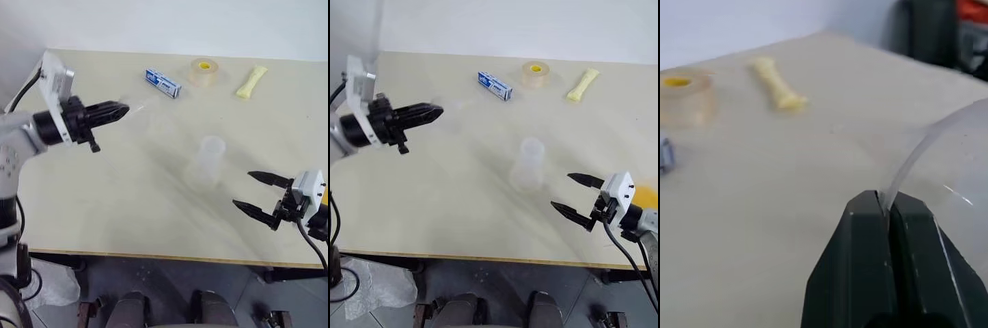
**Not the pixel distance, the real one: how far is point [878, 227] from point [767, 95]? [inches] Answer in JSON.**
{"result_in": 22.5}

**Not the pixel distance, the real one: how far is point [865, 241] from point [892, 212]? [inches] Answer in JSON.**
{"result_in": 0.5}

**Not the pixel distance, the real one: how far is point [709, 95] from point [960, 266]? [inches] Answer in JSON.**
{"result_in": 21.1}

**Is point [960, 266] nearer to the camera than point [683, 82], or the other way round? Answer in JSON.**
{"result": "point [960, 266]"}

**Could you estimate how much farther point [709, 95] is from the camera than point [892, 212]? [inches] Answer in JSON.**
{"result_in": 18.5}

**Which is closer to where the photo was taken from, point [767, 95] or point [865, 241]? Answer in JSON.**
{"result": "point [865, 241]"}

